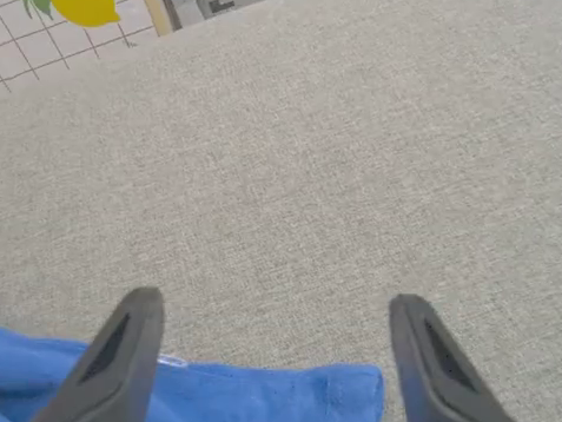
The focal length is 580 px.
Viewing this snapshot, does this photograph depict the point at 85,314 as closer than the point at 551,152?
Yes

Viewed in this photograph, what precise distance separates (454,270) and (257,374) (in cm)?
8.9

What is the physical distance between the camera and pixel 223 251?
256 millimetres

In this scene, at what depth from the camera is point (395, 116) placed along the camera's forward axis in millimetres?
301

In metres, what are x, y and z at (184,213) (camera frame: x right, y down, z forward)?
(-0.045, 0.002, 0.275)

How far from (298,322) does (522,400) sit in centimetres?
8.3

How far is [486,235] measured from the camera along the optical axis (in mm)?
244

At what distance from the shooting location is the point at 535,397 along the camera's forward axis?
0.645ft

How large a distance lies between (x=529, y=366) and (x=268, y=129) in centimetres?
17.0

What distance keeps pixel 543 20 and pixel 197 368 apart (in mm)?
278

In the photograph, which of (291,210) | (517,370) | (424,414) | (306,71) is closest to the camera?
(424,414)

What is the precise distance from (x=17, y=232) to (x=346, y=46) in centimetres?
21.3

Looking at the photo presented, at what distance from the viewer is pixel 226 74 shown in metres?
0.35

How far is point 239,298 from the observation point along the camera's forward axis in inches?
9.36

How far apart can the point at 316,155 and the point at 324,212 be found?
0.04 m

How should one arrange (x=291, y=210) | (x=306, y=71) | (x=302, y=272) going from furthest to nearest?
(x=306, y=71) > (x=291, y=210) > (x=302, y=272)

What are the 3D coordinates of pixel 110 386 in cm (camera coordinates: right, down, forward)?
(-2.5, 2.6, 8.3)

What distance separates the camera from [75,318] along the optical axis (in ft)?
0.80

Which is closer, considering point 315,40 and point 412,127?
point 412,127

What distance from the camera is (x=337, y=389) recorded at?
195 mm

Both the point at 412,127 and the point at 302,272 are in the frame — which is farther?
the point at 412,127

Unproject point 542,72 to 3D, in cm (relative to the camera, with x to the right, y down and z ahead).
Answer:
(13.5, -7.1, 31.1)

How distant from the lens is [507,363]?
8.10 inches
